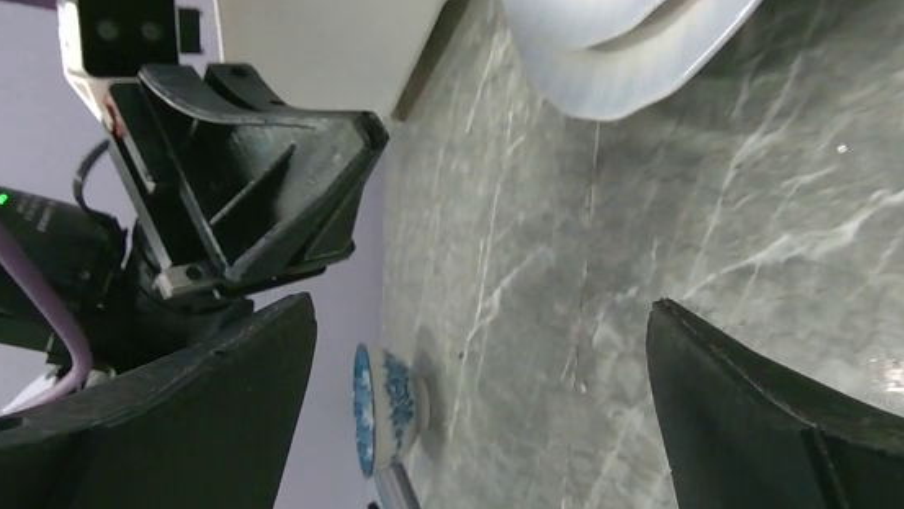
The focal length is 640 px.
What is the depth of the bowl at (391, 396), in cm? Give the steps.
Physical span ≈ 9.4 cm
Opposite edges: (391, 354), (391, 465)
Apparent span = 465 − 354 = 111 px
Distance from the camera = focal length × physical span ÷ apparent span = 640 × 9.4 ÷ 111 = 54.2 cm
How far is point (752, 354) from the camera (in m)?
0.105
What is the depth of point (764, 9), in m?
0.197
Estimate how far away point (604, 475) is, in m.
0.290
